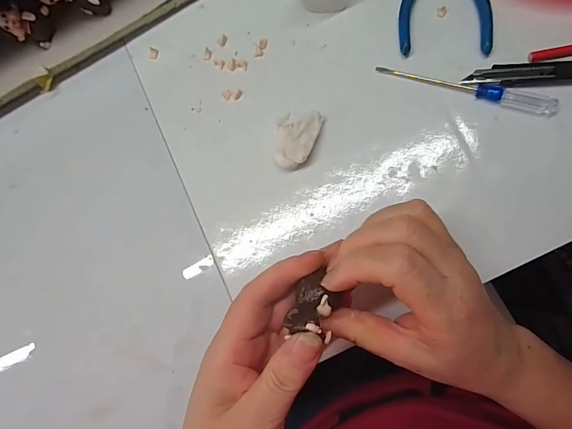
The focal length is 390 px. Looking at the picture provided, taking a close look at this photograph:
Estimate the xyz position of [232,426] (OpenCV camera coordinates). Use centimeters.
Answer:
(-2.6, 10.8, 20.2)

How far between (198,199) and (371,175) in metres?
0.129

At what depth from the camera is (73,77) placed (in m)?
0.333

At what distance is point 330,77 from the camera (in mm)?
288

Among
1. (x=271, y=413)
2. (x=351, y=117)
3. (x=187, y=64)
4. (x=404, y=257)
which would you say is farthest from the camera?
(x=187, y=64)

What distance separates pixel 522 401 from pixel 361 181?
173 millimetres

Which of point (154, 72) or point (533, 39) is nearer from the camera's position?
point (533, 39)

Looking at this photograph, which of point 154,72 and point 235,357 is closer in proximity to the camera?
point 235,357

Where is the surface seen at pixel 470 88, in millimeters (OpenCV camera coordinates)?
(131, -90, 260)

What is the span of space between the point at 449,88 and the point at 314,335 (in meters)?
0.198

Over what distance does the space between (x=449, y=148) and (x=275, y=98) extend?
0.133 m

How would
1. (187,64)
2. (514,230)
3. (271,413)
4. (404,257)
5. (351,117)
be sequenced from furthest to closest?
(187,64) > (351,117) > (514,230) > (271,413) > (404,257)

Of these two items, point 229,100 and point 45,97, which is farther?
point 45,97

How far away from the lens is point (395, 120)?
274mm

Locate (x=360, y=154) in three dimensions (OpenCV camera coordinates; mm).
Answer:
(56, -44, 277)

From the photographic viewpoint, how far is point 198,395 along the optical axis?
215mm

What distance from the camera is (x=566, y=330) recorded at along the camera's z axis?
2.055 feet

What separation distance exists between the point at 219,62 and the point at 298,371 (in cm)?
23.2

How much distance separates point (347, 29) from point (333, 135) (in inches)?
3.25

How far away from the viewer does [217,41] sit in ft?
1.019

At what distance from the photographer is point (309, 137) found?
27.5 cm

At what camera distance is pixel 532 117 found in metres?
0.251

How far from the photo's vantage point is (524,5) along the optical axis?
0.872ft
